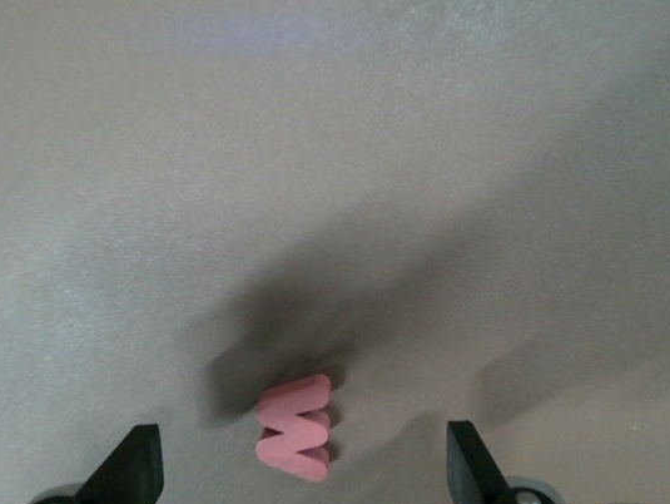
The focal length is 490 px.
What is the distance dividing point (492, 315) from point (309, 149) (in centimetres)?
7.7

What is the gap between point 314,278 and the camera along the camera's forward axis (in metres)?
0.15

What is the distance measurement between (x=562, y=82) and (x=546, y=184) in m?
0.03

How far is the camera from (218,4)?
0.14 m

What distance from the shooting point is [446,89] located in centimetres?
13.8

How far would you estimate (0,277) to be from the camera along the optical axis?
0.16 meters

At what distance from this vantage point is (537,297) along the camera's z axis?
15.1 centimetres

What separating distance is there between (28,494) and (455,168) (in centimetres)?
19.2

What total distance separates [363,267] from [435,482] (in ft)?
0.27

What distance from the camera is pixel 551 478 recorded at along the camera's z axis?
166 mm

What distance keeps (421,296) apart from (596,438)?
7.8cm

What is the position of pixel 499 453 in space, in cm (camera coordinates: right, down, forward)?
(5.6, 6.9, 16.4)

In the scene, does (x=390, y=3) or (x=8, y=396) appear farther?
(x=8, y=396)

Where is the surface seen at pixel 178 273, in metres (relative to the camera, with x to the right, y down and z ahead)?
(-0.050, 0.007, 0.155)

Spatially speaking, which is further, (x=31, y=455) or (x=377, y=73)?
(x=31, y=455)

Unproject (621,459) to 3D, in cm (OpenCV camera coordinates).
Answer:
(9.8, 7.0, 16.3)

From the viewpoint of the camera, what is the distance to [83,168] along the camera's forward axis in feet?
0.49

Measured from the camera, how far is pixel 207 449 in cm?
17.0

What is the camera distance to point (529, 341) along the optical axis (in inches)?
6.08

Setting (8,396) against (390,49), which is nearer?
(390,49)

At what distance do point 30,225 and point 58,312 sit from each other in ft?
0.10
